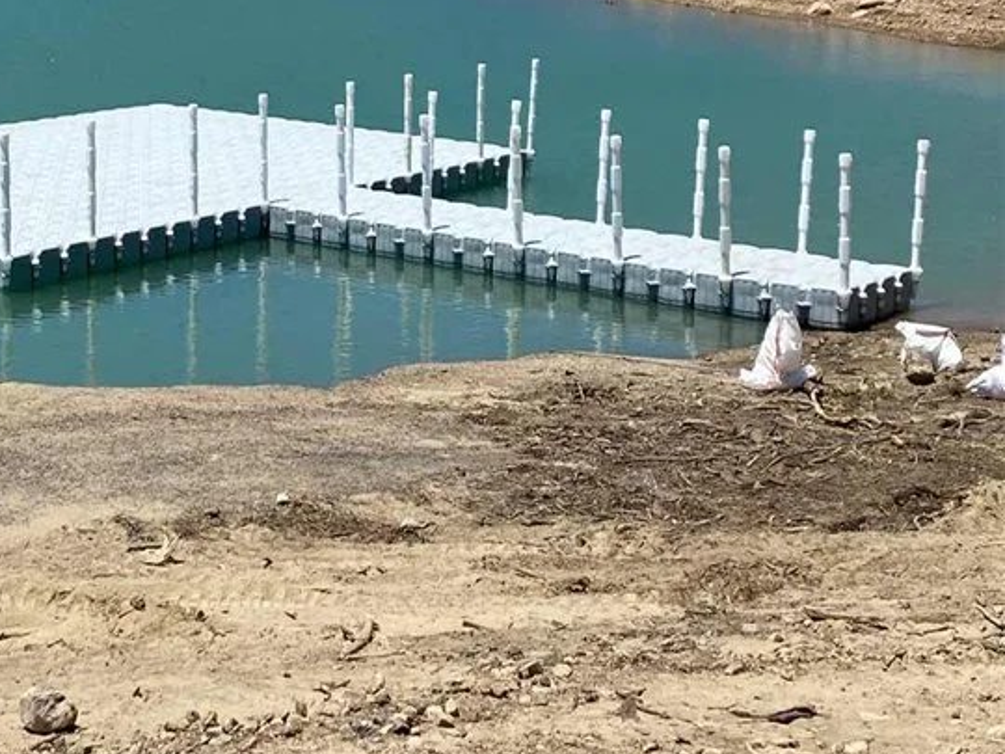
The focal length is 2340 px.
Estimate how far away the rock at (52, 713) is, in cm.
911.7
